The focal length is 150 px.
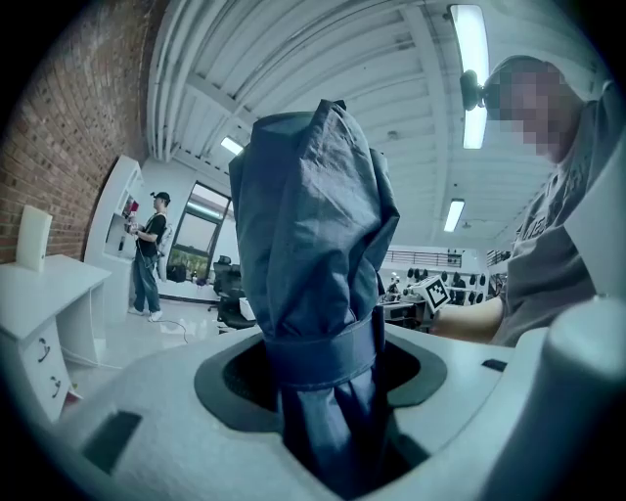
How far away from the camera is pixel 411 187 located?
223.9 centimetres

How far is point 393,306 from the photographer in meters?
0.289

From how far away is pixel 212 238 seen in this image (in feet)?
10.507

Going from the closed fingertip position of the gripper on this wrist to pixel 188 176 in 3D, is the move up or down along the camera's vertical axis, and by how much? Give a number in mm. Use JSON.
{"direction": "up", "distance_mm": 1667}

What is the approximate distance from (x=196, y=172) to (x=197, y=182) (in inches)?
10.58

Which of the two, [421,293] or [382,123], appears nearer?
[421,293]

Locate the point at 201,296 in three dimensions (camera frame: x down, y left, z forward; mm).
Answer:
(1013, 2546, 2727)

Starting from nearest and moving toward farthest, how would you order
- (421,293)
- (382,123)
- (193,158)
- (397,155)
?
(421,293), (382,123), (397,155), (193,158)

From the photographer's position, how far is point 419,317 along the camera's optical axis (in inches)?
10.97

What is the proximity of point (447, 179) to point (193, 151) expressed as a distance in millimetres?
4586

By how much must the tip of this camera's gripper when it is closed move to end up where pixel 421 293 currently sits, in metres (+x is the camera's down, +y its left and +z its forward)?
(0.043, -0.233, 0.184)

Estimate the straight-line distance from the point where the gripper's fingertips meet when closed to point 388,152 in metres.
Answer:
2.370

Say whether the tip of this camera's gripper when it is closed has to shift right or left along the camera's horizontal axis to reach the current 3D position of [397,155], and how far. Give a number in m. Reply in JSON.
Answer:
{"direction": "right", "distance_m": 1.124}

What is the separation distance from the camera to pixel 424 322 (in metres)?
0.273

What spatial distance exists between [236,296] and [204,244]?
212.0cm

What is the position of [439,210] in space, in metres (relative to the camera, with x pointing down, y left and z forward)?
(-0.815, -2.462, 2.412)

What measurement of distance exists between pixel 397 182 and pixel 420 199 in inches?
26.44

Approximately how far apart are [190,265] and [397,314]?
395.8cm

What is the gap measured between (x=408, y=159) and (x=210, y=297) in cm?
458.6

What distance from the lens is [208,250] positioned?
3.113 m

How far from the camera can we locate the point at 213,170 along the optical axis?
8.808ft

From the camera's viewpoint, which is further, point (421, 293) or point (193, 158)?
point (193, 158)

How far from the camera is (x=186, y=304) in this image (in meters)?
2.325

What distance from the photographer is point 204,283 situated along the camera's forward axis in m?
2.861

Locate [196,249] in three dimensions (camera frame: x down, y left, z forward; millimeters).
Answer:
(-56, 2822, 2903)

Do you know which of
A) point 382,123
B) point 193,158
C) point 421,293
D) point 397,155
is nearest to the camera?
point 421,293

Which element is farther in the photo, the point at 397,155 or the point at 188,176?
the point at 188,176
